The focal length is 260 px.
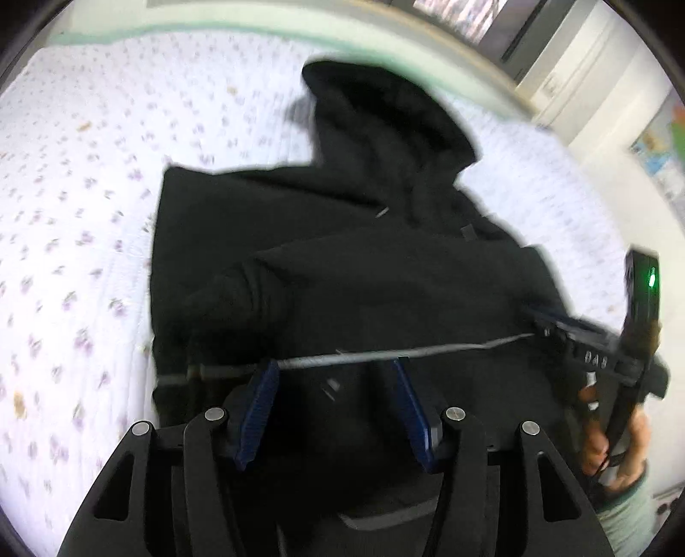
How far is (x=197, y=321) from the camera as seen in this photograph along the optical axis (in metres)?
0.12

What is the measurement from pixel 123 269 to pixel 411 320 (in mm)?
219

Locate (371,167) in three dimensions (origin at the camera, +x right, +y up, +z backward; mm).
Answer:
(31, 123, -241)

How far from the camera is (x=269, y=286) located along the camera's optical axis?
5.62 inches

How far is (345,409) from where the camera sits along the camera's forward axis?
0.13 meters

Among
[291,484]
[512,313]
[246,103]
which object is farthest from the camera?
[246,103]

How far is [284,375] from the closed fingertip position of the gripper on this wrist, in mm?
30

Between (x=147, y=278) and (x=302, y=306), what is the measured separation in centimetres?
12.4

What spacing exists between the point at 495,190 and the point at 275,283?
0.51 m

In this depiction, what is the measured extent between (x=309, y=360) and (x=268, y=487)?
2.92 inches

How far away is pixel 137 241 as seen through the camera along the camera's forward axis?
166mm

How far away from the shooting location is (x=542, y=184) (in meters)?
0.53

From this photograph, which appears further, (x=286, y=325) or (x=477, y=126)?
(x=477, y=126)

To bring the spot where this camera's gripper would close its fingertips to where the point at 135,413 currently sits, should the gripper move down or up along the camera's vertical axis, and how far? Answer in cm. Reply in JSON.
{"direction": "down", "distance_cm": 4.5}

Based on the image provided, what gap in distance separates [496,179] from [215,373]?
0.61 m

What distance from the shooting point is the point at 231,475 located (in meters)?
0.06

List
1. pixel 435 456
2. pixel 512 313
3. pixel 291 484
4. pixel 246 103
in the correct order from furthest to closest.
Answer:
pixel 246 103
pixel 512 313
pixel 291 484
pixel 435 456

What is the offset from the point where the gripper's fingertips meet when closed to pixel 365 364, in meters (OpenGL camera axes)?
(0.015, -0.007, -0.018)

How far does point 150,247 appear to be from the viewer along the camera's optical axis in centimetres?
17.0

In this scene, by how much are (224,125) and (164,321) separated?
253 mm

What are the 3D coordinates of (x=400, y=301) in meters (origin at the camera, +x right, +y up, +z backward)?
(0.042, -0.007, -0.179)

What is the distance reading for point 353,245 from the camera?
0.18m

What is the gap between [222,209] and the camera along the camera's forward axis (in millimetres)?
167

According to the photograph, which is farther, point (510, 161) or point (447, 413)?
point (510, 161)

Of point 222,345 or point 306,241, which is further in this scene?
point 306,241

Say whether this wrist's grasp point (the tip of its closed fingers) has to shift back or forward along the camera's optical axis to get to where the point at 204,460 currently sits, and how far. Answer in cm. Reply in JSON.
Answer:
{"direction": "back", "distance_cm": 7.8}

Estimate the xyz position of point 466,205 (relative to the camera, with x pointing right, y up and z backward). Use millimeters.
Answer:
(152, 103, -278)
